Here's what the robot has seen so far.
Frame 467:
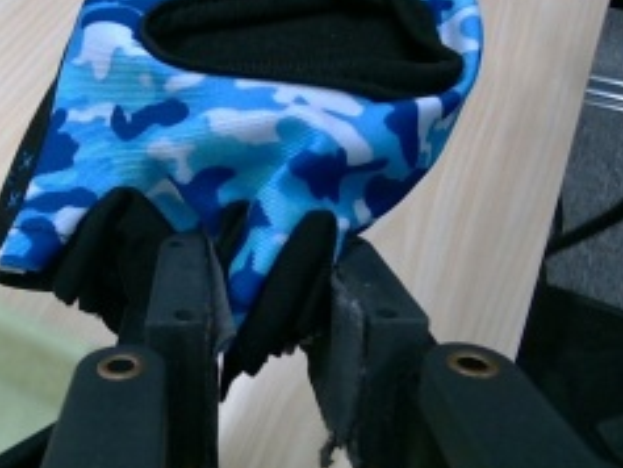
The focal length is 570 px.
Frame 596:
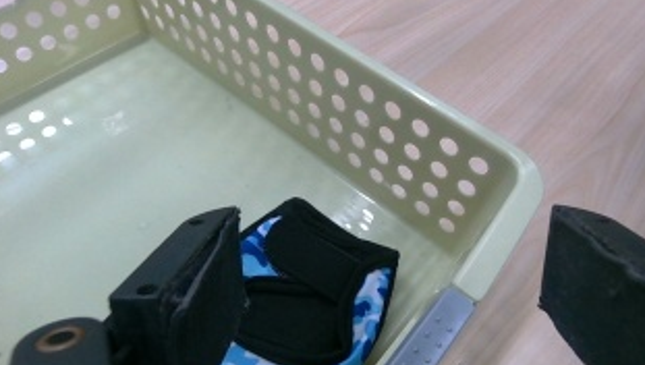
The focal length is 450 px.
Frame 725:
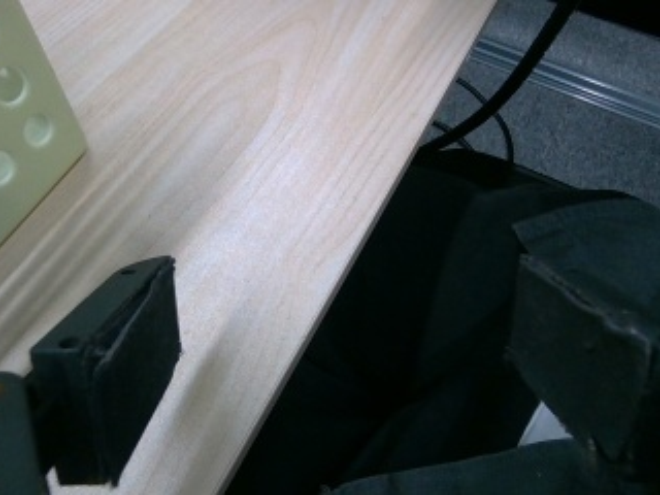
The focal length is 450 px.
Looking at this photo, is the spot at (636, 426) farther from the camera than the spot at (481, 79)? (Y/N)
N.
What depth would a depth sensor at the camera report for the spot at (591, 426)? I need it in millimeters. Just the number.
74
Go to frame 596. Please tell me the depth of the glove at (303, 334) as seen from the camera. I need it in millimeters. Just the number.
184
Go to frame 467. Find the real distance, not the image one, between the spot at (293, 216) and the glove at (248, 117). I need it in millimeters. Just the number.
17
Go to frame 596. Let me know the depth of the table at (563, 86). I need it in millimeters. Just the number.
322
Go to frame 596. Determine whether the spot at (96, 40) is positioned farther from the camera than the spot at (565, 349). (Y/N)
Y.
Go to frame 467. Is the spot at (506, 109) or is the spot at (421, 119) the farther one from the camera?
spot at (506, 109)
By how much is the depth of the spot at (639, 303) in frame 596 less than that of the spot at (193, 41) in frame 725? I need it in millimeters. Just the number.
106
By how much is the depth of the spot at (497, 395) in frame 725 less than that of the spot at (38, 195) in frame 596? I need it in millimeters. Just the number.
35
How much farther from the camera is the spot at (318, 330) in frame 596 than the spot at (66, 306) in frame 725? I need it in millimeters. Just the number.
67
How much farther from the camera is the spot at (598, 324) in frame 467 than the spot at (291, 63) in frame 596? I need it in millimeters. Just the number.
210
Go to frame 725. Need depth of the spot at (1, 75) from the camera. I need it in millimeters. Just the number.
103
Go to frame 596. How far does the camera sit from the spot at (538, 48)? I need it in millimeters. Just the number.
347
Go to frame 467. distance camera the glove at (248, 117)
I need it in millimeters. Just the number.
86
